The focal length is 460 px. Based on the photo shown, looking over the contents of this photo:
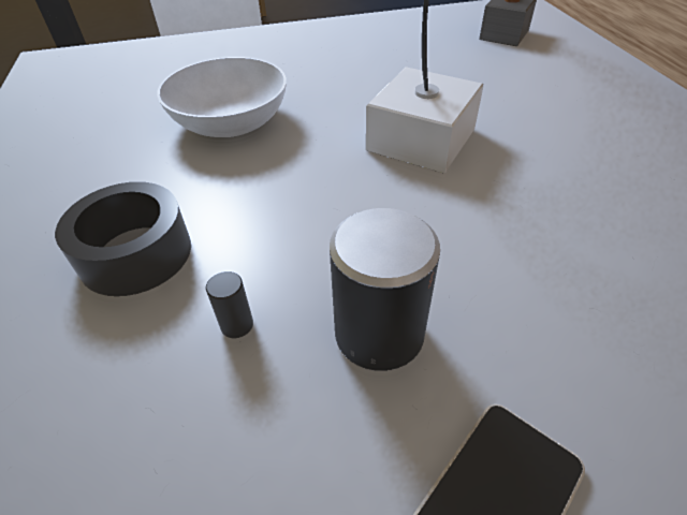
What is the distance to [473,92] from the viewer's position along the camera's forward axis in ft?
1.77

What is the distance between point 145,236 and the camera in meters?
0.41

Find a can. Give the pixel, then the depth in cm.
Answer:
(382, 287), 28.6 cm

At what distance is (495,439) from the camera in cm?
31.7

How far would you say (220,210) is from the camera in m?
0.50

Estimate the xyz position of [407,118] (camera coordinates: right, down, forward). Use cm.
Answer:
(7.1, -15.3, 51.2)

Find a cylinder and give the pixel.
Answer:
(230, 304)

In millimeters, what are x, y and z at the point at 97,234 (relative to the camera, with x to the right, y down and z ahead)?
(-242, -23, 455)

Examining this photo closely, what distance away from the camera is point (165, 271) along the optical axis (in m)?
0.43

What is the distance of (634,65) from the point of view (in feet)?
2.35

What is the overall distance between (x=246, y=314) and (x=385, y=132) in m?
0.28

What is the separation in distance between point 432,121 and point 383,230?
0.23 m

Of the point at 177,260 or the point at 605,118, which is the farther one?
the point at 605,118

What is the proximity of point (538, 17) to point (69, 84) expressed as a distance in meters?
0.82

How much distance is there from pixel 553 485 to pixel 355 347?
15.6 centimetres

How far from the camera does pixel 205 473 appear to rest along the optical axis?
0.31 metres

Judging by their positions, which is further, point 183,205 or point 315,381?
point 183,205

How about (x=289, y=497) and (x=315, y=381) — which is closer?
(x=289, y=497)

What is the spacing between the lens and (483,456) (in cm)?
31.0

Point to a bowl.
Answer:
(223, 96)
